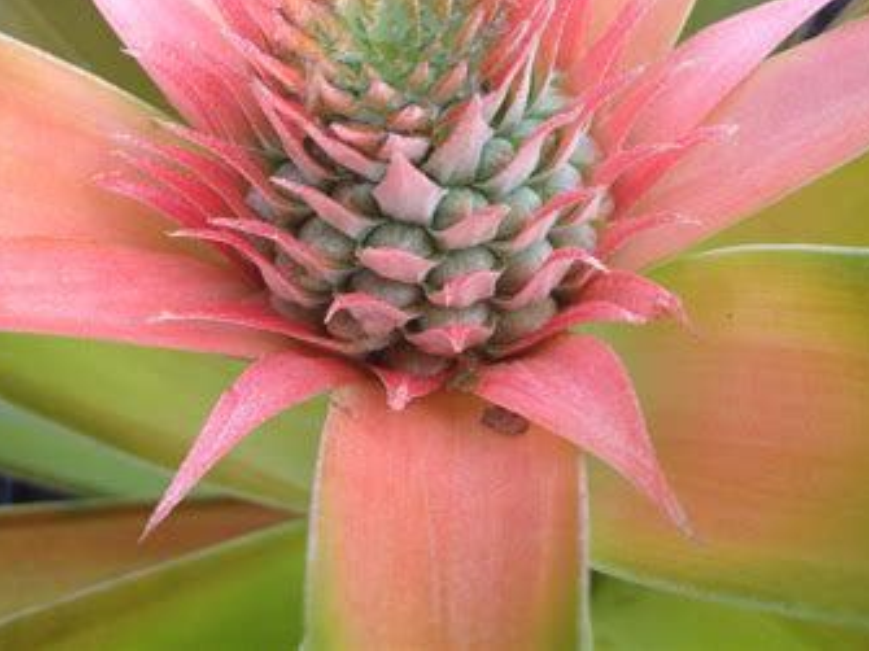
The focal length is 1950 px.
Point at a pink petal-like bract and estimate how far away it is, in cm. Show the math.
Position in the image: (252, 411)
Opposite edges: (146, 530), (325, 356)
Apparent size = sqrt((325 - 146)**2 + (530 - 356)**2) = 250 px
True size ~ 3.9 cm
Distance from the camera = focal length * true size / apparent size = 1950 * 3.9 / 250 = 30.4 cm
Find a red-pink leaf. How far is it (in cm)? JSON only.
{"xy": [727, 58], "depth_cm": 34.0}
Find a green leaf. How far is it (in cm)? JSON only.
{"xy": [133, 400], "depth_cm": 38.2}
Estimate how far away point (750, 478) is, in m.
0.325
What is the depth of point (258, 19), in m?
0.322
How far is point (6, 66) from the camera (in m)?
0.348
